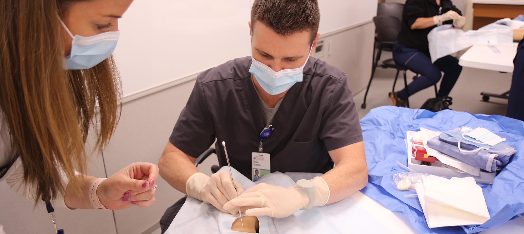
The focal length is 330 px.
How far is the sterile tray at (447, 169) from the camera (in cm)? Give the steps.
Endpoints: (406, 137), (492, 183)
Physical span ~ 34.2 cm
Apparent span = sqrt((492 - 406)**2 + (183 - 137)**2) = 98 px
Depth = focal length * physical span / apparent span = 330 * 34.2 / 98 = 115.2 cm
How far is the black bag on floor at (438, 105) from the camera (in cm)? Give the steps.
Endpoints: (420, 107), (452, 102)
Physical span ~ 25.1 cm
Apparent span = sqrt((452 - 420)**2 + (107 - 102)**2) = 32 px
Depth = focal length * physical span / apparent span = 330 * 25.1 / 32 = 258.8 cm
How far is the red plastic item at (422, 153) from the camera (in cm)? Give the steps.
Endpoints: (411, 152), (436, 158)
Physical span ~ 8.9 cm
Apparent span = sqrt((436 - 411)**2 + (158 - 152)**2) = 26 px
Depth = focal length * physical span / apparent span = 330 * 8.9 / 26 = 113.0 cm
